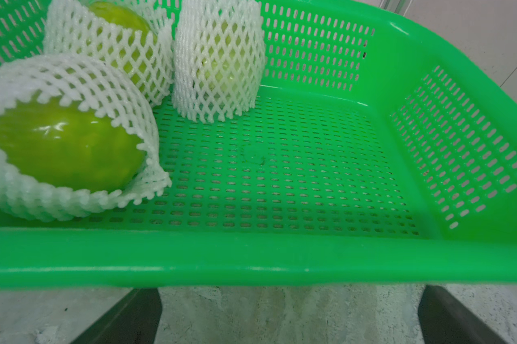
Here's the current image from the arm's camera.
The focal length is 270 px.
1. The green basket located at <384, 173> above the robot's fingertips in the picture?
yes
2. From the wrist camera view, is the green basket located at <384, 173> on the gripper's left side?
no
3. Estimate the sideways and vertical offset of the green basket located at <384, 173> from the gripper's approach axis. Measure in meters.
right 0.088 meters, then down 0.050 meters
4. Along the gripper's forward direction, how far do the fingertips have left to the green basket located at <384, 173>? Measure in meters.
approximately 0.153 meters
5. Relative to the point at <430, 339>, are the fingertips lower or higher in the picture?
higher
